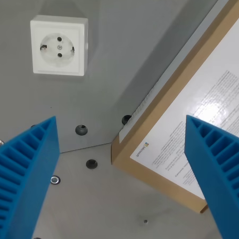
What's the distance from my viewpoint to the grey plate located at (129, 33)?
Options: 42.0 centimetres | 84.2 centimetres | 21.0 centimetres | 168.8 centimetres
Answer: 42.0 centimetres
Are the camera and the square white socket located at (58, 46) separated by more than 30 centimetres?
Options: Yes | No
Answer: Yes
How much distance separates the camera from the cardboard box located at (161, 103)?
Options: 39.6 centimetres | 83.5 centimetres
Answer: 39.6 centimetres
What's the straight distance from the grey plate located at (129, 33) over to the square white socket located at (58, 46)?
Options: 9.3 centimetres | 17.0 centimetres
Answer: 9.3 centimetres
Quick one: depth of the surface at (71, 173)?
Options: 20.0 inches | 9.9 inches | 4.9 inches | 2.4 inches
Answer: 20.0 inches
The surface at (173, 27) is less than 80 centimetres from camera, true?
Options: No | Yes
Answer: Yes
